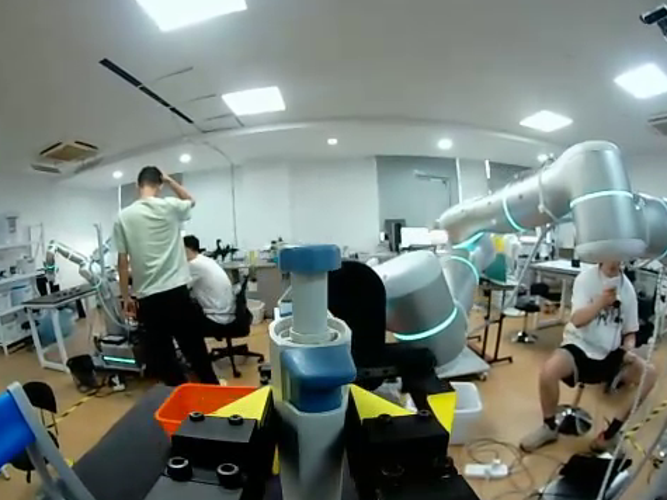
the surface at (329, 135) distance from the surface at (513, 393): 382 centimeters
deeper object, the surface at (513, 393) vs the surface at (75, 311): the surface at (75, 311)
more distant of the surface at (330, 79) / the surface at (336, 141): the surface at (336, 141)
